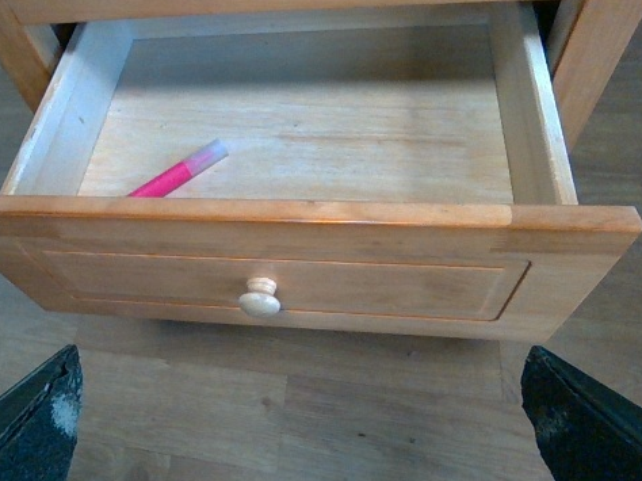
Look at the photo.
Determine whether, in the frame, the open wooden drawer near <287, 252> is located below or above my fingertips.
above
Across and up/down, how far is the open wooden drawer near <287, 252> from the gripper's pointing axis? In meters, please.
right 0.013 metres, then down 0.084 metres
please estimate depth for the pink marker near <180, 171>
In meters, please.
about 0.418 metres
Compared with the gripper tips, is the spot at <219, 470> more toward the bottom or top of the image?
bottom
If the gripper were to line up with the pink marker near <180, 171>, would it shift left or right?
left
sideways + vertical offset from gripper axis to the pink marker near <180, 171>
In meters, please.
left 0.061 metres, then down 0.095 metres
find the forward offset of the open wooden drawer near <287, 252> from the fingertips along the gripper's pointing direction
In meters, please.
about 0.174 metres
